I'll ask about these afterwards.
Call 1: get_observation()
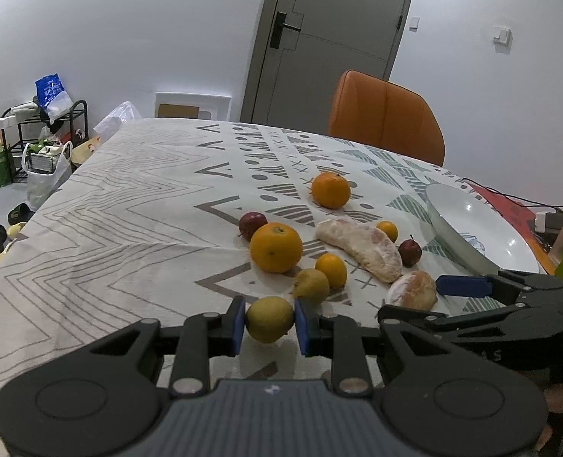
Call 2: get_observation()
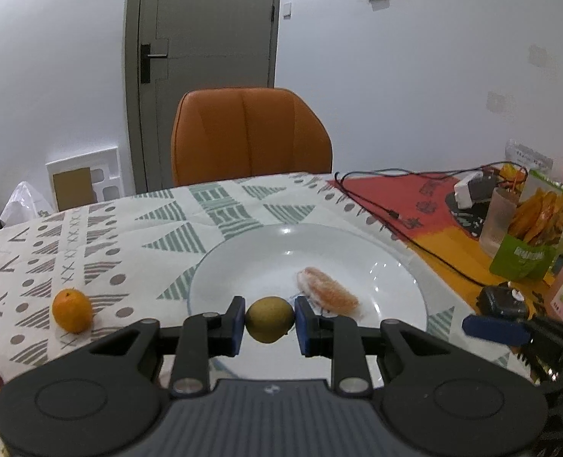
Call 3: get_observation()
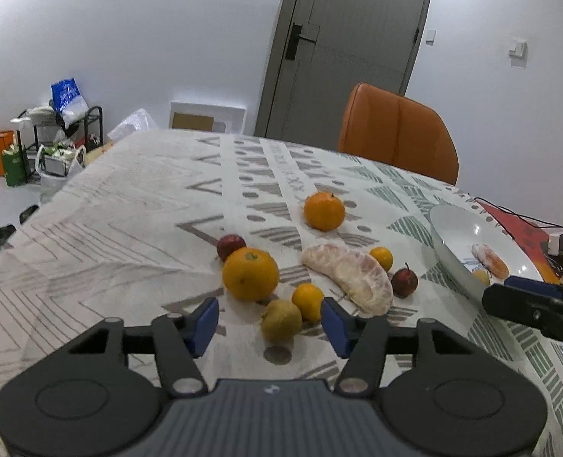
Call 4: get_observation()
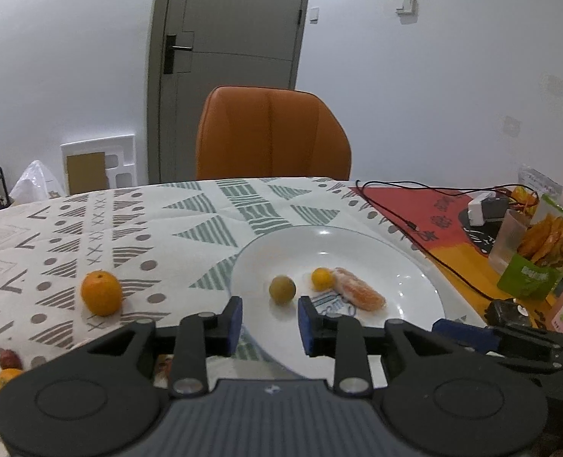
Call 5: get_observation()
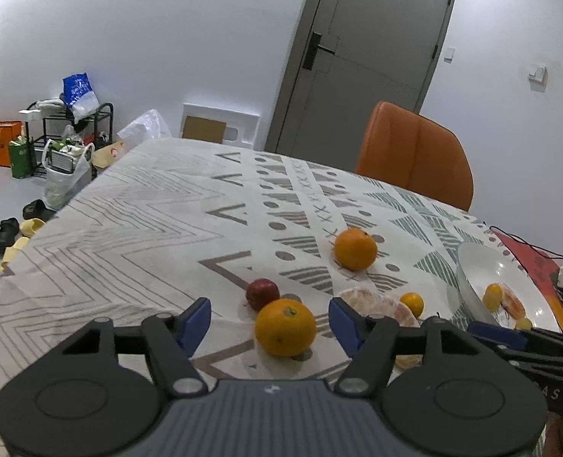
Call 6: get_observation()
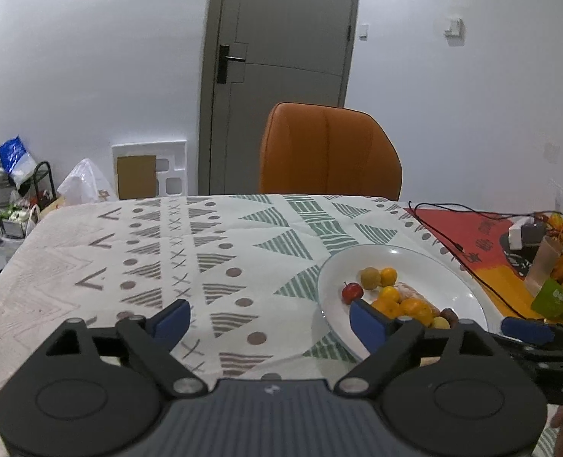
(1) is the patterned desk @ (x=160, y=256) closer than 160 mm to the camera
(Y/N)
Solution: N
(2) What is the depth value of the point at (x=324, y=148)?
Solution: 811 mm
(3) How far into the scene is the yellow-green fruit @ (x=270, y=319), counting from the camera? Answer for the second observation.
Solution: 127 mm
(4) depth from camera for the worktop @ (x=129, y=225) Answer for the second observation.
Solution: 353 mm
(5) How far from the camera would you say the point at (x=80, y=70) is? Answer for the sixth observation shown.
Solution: 1117 mm
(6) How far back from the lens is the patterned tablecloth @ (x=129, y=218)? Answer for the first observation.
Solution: 218 mm
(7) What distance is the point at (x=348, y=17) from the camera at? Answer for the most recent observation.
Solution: 1382 mm
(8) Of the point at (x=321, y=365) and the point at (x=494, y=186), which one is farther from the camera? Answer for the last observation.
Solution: the point at (x=494, y=186)
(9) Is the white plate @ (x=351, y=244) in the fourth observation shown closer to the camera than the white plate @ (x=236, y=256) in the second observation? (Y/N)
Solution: N
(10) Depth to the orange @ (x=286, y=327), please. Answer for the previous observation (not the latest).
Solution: 163 mm
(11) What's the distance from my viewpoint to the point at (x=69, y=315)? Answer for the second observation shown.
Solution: 190 mm
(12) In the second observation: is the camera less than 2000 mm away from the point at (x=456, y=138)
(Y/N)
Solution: Y
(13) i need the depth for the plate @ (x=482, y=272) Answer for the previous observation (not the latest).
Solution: 322 mm
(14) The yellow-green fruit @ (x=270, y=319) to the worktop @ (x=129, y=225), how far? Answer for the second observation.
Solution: 308 mm
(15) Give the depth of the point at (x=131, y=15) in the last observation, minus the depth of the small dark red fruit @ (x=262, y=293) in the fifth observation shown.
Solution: 865 mm
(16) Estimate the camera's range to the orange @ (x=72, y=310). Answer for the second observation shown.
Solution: 192 mm
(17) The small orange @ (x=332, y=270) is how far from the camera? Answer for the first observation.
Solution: 208 mm
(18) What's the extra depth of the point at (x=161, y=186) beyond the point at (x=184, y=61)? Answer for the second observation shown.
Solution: 293 mm
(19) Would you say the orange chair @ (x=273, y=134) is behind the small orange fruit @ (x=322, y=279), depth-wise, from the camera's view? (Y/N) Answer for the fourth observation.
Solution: Y
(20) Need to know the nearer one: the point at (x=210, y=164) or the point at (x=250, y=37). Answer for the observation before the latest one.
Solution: the point at (x=210, y=164)
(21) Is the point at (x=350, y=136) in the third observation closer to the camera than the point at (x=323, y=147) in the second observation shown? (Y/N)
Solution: Y
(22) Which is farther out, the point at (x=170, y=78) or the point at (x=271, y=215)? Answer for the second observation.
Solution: the point at (x=170, y=78)
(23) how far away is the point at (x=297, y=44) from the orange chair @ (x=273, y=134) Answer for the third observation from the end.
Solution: 1130 mm
